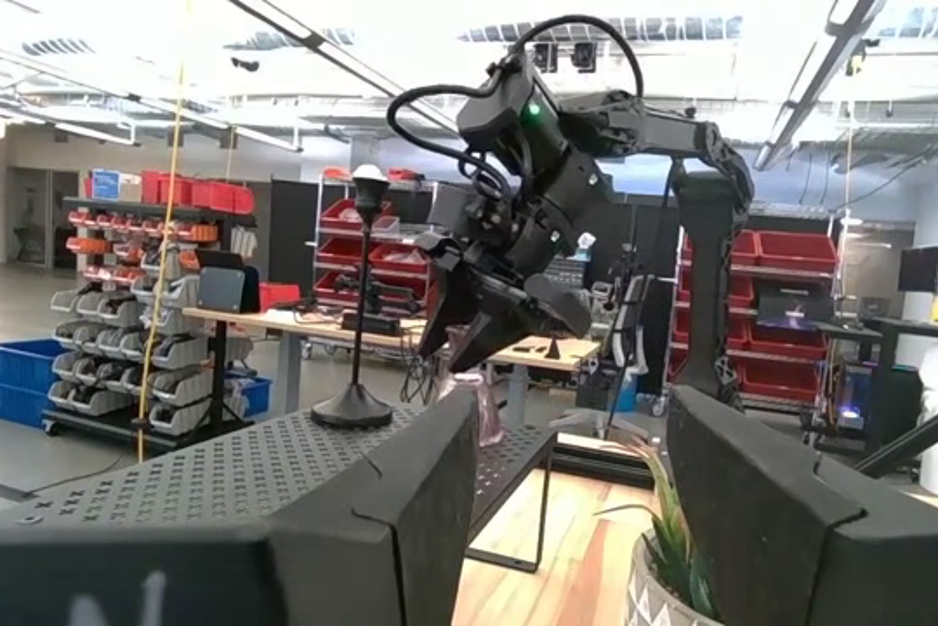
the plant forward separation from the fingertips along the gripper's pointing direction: 0.133 m
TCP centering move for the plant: 0.068 m right, 0.162 m down
